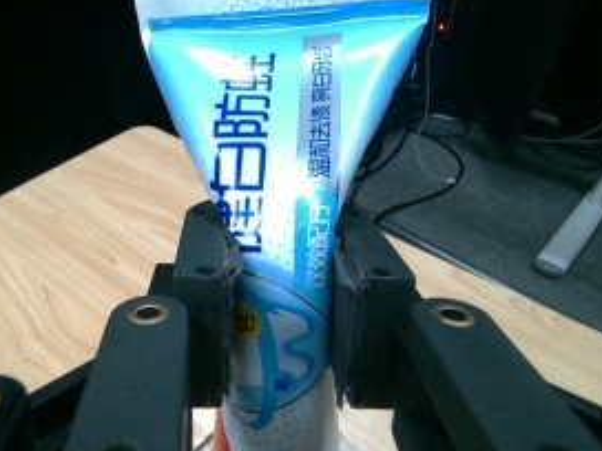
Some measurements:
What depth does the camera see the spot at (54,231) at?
The spot at (54,231) sits about 422 millimeters away.
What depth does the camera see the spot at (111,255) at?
The spot at (111,255) sits about 401 millimeters away.
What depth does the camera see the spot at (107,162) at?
The spot at (107,162) sits about 507 millimeters away.
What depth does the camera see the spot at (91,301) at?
The spot at (91,301) sits about 363 millimeters away.
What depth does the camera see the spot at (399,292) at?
The spot at (399,292) sits about 77 millimeters away.
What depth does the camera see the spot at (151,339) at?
The spot at (151,339) sits about 64 millimeters away.
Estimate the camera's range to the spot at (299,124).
Roughly 90 millimeters from the viewpoint.
